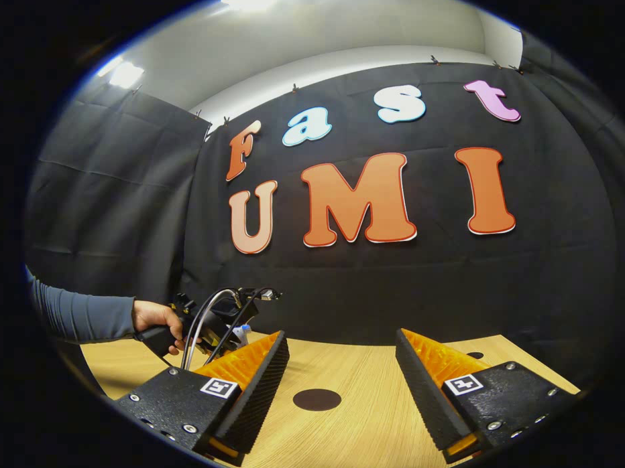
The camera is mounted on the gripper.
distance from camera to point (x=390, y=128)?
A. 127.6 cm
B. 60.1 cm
B
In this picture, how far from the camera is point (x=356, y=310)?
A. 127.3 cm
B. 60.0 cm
B
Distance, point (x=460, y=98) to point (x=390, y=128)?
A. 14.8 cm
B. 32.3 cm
B
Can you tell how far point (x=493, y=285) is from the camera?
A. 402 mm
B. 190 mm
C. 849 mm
A
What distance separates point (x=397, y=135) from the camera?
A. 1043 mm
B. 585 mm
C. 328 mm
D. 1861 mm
B
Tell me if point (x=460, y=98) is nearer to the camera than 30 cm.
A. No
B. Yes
A
